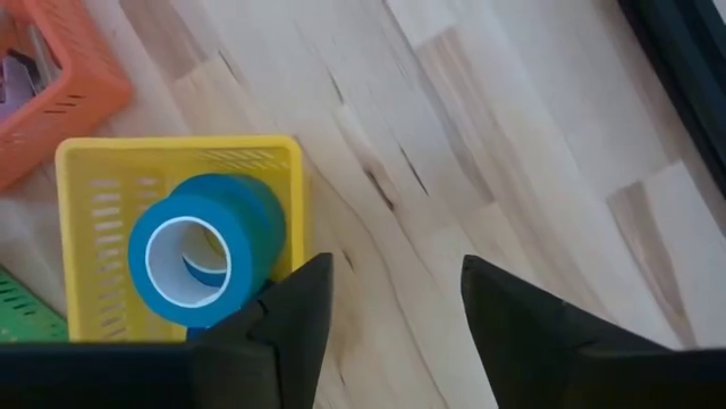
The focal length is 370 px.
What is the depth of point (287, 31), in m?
0.201
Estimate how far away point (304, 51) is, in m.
0.201
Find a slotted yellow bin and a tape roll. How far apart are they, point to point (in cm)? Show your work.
Slotted yellow bin: pixel (119, 172), depth ~ 18.4 cm
Tape roll: pixel (195, 305), depth ~ 16.6 cm
Difference in the image plane ~ 7.8 cm
Depth difference = 18.4 - 16.6 = 1.8 cm
Straight-line distance = sqrt(difference in the image plane**2 + depth difference**2) = sqrt(7.8**2 + 1.8**2) = 8.0 cm
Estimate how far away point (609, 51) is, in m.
0.181
